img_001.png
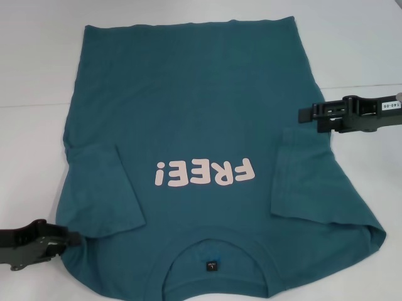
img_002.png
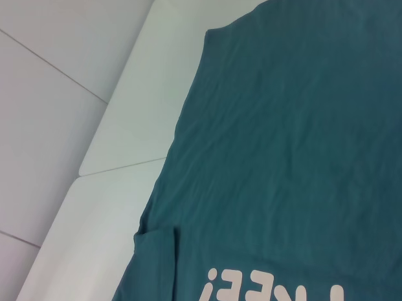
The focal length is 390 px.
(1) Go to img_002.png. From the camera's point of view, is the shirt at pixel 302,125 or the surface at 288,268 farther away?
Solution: The shirt at pixel 302,125 sits farther back.
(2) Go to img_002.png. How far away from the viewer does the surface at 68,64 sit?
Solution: Depth: 38.2 in.
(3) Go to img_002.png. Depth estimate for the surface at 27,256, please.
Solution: Maybe 34.0 in.
